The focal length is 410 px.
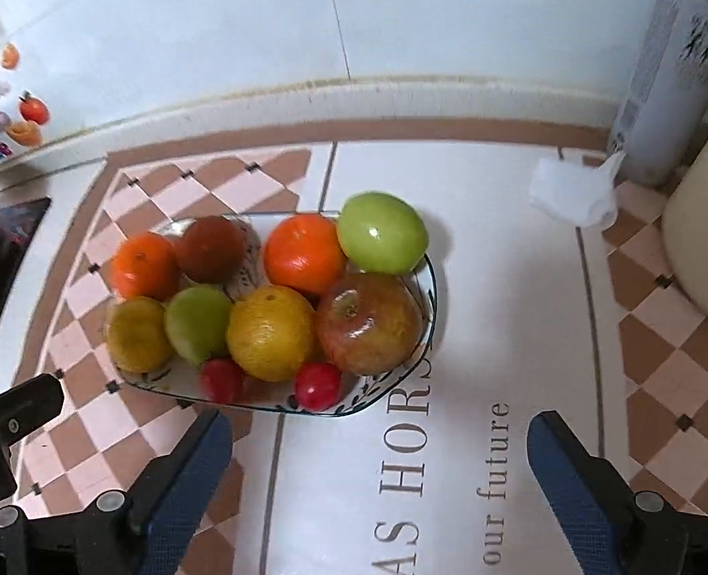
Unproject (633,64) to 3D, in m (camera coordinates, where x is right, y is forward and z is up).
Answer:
(0.275, 0.300, 0.228)

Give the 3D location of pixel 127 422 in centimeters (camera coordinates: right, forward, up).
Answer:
(-19.6, 30.3, -11.3)

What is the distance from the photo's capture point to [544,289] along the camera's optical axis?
300mm

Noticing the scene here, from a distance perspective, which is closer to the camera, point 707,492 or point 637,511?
point 637,511

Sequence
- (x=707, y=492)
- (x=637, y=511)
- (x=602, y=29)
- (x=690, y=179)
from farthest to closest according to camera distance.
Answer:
1. (x=602, y=29)
2. (x=690, y=179)
3. (x=707, y=492)
4. (x=637, y=511)

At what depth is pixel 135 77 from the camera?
392 mm

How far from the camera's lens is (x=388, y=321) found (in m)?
0.238

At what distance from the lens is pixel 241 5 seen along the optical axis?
316 millimetres

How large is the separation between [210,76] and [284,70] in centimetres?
8.6

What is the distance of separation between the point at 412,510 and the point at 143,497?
0.210m

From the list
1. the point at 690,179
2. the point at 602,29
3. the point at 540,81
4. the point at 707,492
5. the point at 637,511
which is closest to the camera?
the point at 637,511

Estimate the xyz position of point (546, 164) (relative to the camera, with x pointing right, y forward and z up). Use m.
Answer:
(0.176, 0.343, 0.116)

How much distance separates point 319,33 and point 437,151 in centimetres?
16.6

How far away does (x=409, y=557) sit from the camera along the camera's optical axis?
0.226 meters

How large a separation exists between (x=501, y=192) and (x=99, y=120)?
51.1cm

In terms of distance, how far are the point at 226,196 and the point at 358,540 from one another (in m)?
0.334

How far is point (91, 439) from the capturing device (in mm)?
300

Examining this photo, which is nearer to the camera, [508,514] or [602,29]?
[508,514]

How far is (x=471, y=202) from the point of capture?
0.350m

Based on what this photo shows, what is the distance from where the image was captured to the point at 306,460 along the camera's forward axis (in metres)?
0.269

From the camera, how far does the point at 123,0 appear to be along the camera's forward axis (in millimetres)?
296

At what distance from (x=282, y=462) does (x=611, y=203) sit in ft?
1.058
